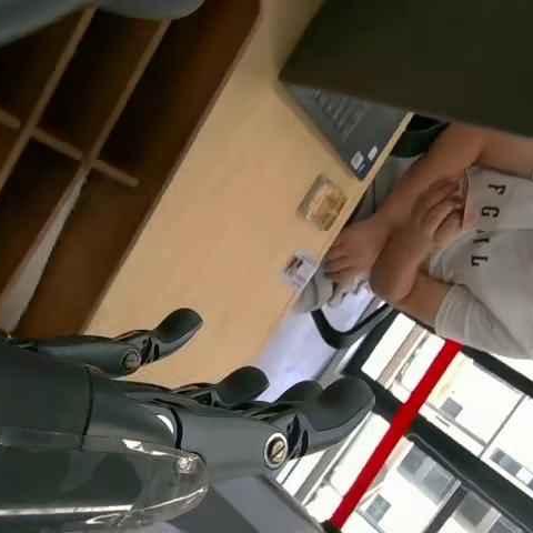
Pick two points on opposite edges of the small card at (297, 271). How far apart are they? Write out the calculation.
Physical size ~ 5.3 cm
Endpoints: (288, 285), (310, 254)
Apparent size = sqrt((310 - 288)**2 + (285 - 254)**2) = 38 px
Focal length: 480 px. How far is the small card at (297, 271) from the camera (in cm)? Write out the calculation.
Depth = focal length * physical size / apparent size = 480 * 5.3 / 38 = 66.9 cm
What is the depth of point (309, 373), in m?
3.416
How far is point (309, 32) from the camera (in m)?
0.410
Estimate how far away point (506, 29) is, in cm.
26.6
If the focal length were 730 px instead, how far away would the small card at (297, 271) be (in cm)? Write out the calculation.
Depth = focal length * physical size / apparent size = 730 * 5.3 / 38 = 101.8 cm
